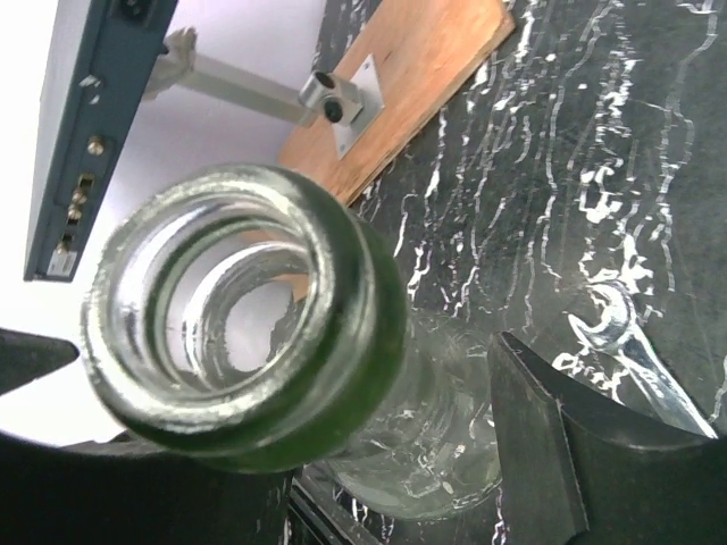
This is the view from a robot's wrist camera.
<question>Find the depth of point [577, 64].</question>
<answer>Its depth is about 14.3 inches.</answer>
<question>Camera distance of point [175, 24]?</question>
<answer>28.3 inches, roughly.</answer>
<question>Where along the depth axis is point [166, 475], counting from the camera?</question>
<answer>About 2.3 inches from the camera.</answer>
<question>Point [423, 162] to point [602, 405], how far?</question>
<answer>17.5 inches or so.</answer>
<question>Please tell me whether point [601, 317] or point [423, 162] is farther from the camera.</question>
<answer>Point [423, 162] is further away.</answer>
